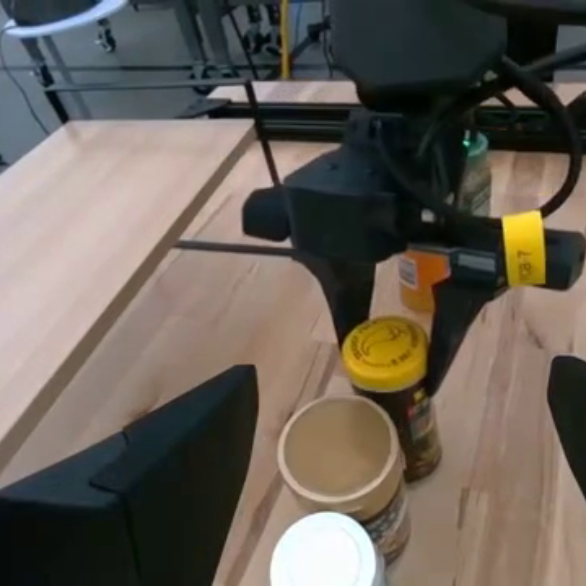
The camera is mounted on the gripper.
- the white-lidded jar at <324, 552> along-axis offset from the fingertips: 74 mm
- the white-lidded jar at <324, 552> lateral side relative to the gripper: left
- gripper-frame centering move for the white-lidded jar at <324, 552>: left 23 mm; down 120 mm
